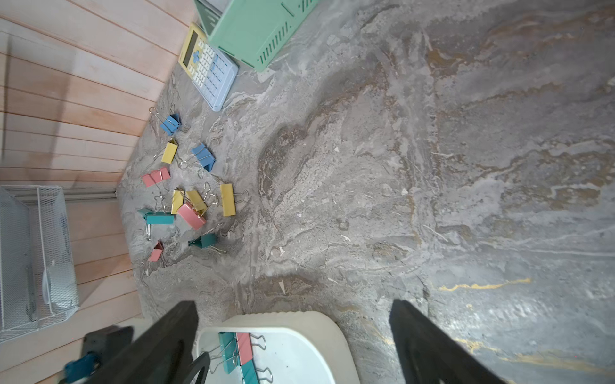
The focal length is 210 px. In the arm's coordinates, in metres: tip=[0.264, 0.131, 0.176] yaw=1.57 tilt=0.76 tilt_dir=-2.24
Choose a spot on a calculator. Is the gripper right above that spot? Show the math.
Calculator: at (206, 63)
Going straight down, the gripper lands at: (390, 237)
Offset right in the picture: about -0.302 m
Offset up in the picture: about 0.252 m
Picture right, in the arm's axes = (cos(yaw), sin(yaw)) = (cos(1.57), sin(1.57)) = (0.001, 1.000)
Picture up, in the arm's axes = (-sin(yaw), cos(yaw)) = (-1.000, 0.001)
Move = offset right * picture right + offset up * picture up = -0.302 * (0.001, 1.000) + 0.252 * (-1.000, 0.001) = (-0.252, -0.302) m
Target = tip + move = (0.264, 0.131) + (-0.252, -0.302) = (0.012, -0.171) m
Distance to move = sqrt((-0.252)^2 + (-0.302)^2) = 0.393 m
Lined up (within 0.02 m)? 0.393 >= 0.02, so no
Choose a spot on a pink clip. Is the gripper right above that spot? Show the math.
Pink clip: at (186, 212)
Going straight down, the gripper lands at: (390, 237)
Offset right in the picture: about -0.358 m
Offset up in the picture: about 0.001 m
Picture right, in the arm's axes = (cos(yaw), sin(yaw)) = (cos(1.57), sin(1.57)) = (0.001, 1.000)
Picture up, in the arm's axes = (-sin(yaw), cos(yaw)) = (-1.000, 0.001)
Move = offset right * picture right + offset up * picture up = -0.358 * (0.001, 1.000) + 0.001 * (-1.000, 0.001) = (-0.001, -0.358) m
Target = tip + move = (0.264, 0.131) + (-0.001, -0.358) = (0.263, -0.227) m
Distance to move = sqrt((-0.001)^2 + (-0.358)^2) = 0.358 m
Lined up (within 0.02 m)? 0.358 >= 0.02, so no
